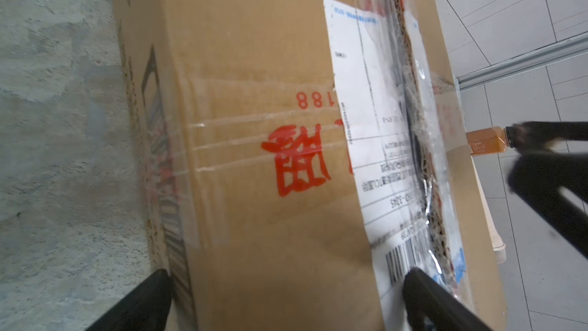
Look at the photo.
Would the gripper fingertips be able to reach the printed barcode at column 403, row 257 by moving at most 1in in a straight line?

No

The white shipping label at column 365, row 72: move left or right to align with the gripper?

left

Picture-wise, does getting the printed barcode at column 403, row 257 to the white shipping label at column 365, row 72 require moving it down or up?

up

